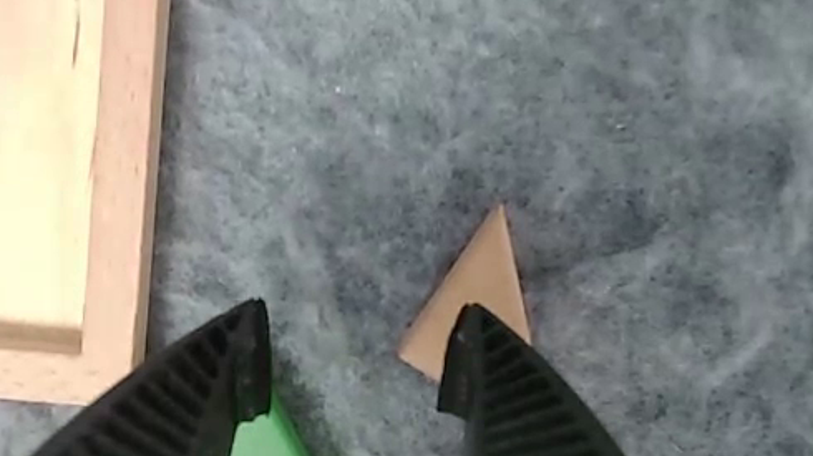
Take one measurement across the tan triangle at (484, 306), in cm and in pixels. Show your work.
Real size ~ 2.0 cm
Endpoints: (445, 278), (530, 338)
Size in pixels = sqrt((530 - 445)**2 + (338 - 278)**2) = 104 px
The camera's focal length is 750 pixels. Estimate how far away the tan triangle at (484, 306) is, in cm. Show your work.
Distance = focal length * real size / size in pixels = 750 * 2.0 / 104 = 14.4 cm
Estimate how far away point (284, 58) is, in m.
0.143
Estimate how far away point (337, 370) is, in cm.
15.0
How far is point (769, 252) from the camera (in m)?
0.147
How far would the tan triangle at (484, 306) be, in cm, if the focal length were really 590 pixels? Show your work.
Distance = focal length * real size / size in pixels = 590 * 2.0 / 104 = 11.3 cm
